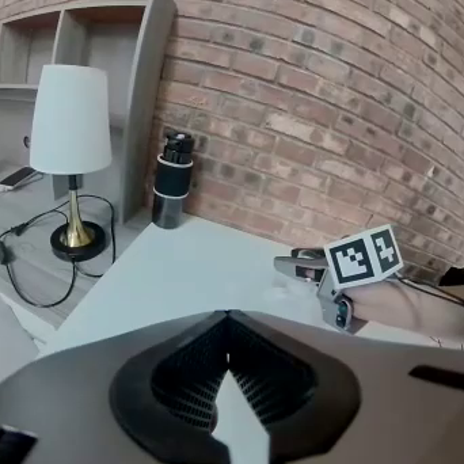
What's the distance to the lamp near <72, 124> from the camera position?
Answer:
26.7 cm.
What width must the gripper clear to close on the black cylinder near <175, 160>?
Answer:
8.6 cm.
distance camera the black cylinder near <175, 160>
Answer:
46.5 cm.
